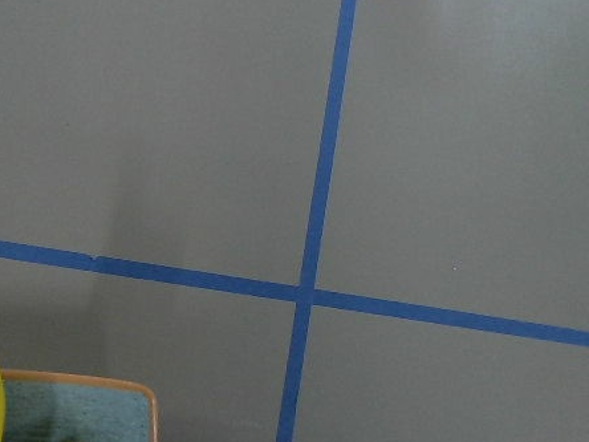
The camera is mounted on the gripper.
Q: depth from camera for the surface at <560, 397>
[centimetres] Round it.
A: Approximately 42cm.
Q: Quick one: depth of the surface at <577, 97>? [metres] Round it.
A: Depth: 0.44m.
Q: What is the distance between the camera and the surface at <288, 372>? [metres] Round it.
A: The camera is 0.39m from the surface at <288, 372>.
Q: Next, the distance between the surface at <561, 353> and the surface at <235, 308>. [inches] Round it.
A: approx 9in
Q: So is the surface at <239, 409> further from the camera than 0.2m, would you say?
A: yes
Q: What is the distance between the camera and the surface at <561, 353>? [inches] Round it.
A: 17in from the camera.
